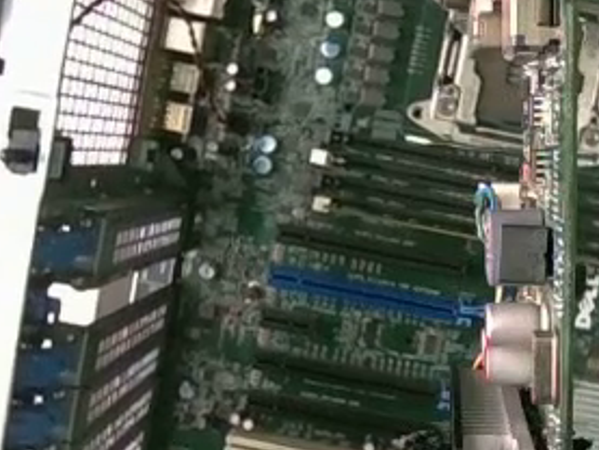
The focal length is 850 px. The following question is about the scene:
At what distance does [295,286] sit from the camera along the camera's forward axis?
409 mm

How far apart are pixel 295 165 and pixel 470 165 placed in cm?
8.2

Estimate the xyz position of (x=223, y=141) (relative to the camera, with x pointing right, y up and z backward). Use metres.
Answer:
(-0.034, 0.039, -0.410)

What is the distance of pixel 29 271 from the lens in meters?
0.273

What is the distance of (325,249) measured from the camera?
0.405m

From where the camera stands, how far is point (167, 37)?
382mm

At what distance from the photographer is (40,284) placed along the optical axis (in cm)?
30.5

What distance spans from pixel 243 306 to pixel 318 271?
0.041 meters

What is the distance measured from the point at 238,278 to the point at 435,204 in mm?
100

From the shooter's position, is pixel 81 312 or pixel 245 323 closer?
pixel 81 312

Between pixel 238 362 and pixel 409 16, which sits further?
pixel 238 362

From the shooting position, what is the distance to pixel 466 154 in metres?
0.393

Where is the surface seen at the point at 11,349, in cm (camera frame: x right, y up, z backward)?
(-8.5, -3.7, -27.3)

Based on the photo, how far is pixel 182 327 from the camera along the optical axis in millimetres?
424

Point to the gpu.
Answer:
[522, 442]

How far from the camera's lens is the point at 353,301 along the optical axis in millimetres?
407

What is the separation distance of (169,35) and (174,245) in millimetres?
93

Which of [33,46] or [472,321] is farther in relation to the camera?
[472,321]
